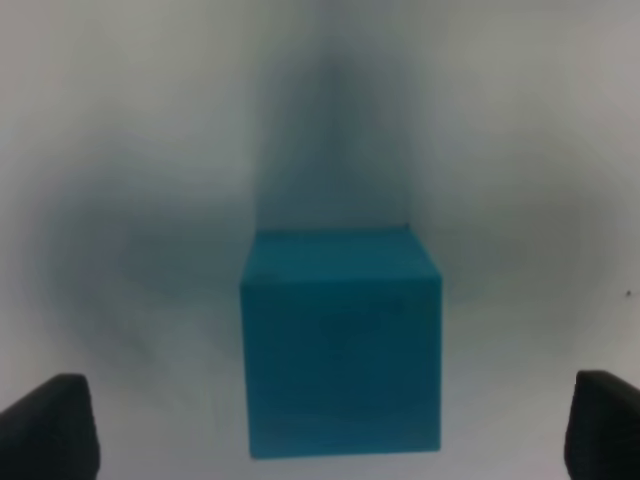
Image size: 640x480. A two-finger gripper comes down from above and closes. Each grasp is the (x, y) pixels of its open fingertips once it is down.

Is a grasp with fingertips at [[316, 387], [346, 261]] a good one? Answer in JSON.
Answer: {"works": false, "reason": "too_narrow"}

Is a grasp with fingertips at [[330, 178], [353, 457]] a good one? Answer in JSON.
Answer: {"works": true}

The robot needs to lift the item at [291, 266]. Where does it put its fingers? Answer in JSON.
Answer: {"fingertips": [[215, 325], [473, 328]]}

